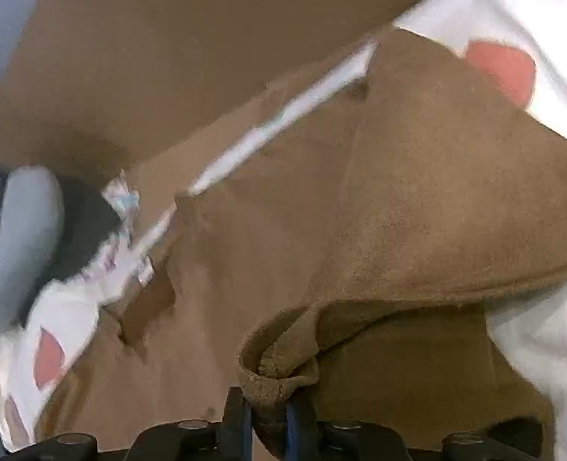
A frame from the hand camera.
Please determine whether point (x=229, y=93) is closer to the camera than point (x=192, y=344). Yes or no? no
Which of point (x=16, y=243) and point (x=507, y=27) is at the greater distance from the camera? The more distant is point (x=16, y=243).
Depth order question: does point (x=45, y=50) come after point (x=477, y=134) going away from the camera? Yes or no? yes
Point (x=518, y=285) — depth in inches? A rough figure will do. It's about 7 inches away.
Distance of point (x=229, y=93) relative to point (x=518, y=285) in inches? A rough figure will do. approx 15 inches
